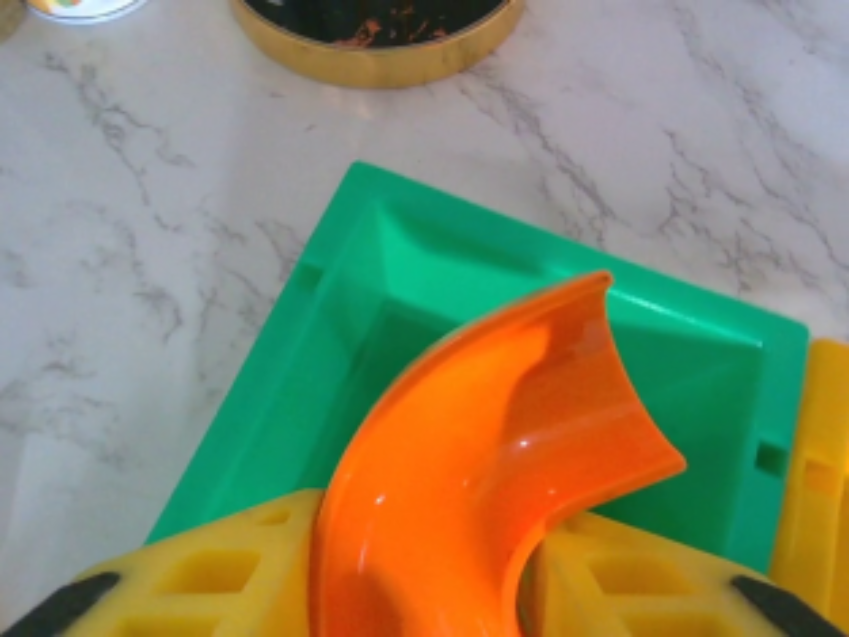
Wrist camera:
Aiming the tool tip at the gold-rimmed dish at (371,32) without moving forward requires 1.0 in to the left and 3.6 in up.
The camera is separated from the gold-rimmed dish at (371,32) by 8.8 in.
